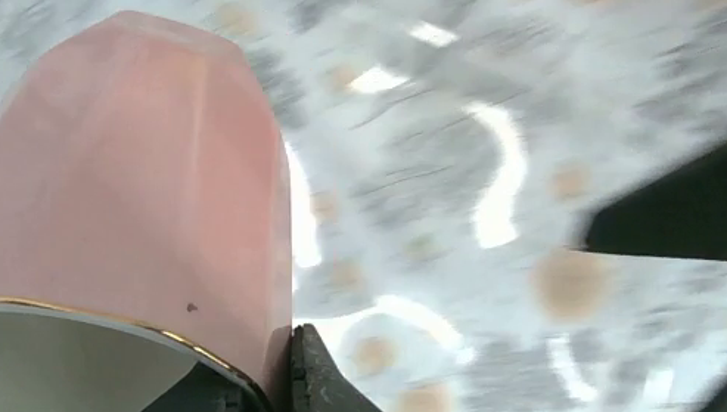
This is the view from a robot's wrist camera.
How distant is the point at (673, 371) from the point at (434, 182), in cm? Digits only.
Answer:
17.9
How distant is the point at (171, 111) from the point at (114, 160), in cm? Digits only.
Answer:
2.1
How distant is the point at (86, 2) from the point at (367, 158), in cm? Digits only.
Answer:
14.7
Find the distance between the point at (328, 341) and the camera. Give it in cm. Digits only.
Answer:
30.6
